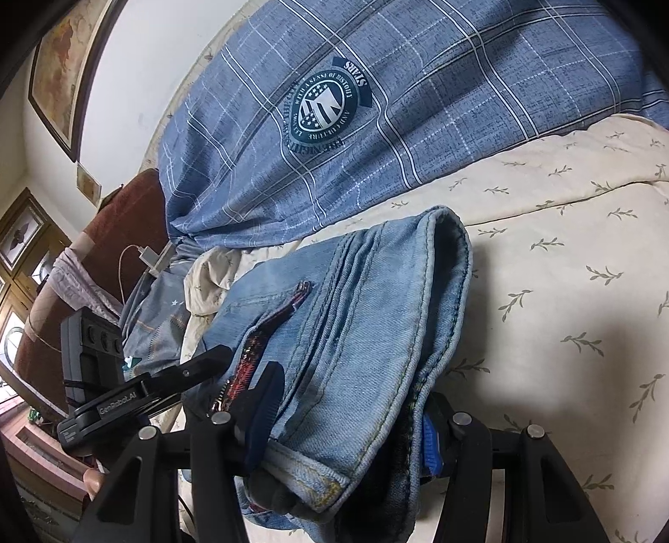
Q1. Pick the farther one: the jeans at (376, 303) or the point at (449, 184).
A1. The point at (449, 184).

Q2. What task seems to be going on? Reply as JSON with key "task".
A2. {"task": "handling or folding a denim garment"}

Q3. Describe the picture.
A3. Black grippers are at a light blue denim item on a cream, leaf-patterned cover, with a blue plaid cloth behind it and a framed picture on the wall.

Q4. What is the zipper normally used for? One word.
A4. Fastening

